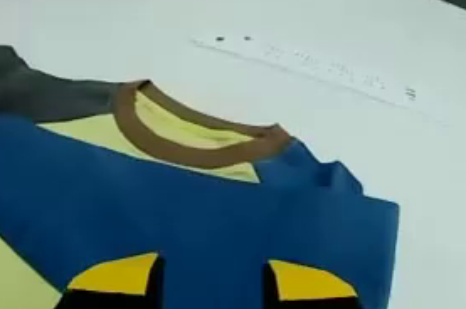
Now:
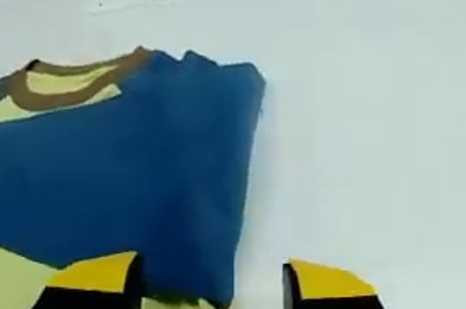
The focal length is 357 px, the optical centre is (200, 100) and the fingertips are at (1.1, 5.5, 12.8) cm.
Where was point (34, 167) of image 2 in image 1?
[124, 216]
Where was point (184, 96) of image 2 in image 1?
[325, 213]
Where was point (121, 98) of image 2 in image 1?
[257, 186]
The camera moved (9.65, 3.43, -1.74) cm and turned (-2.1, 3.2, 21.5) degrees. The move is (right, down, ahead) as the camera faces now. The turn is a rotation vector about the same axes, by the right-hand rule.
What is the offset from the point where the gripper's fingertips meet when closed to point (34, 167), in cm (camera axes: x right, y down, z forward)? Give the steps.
Match in image 1: (124, 216)
Lens distortion: too large to triangulate
Depth by eye ≈ 21.3 cm
Right of the camera ≈ -10.9 cm
Down from the camera ≈ 4.4 cm
Offset = (right, down, depth) - fingertips = (-10.9, 4.4, 21.3) - (1.1, 5.5, 12.8) = (-12.0, -1.1, 8.5) cm
Would the fingertips close on that exact spot? no
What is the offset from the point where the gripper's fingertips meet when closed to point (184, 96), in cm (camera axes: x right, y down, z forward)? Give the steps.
Match in image 1: (325, 213)
Lens distortion: too large to triangulate
Depth by eye ≈ 23.1 cm
Right of the camera = (x - centre x) * depth / focal length = (184 - 200) * 23.1 / 357 = -1.0 cm
Down from the camera = (y - centre y) * depth / focal length = (96 - 100) * 23.1 / 357 = -0.3 cm
Offset = (right, down, depth) - fingertips = (-1.0, -0.3, 23.1) - (1.1, 5.5, 12.8) = (-2.1, -5.8, 10.3) cm
Would the fingertips close on that exact spot? no
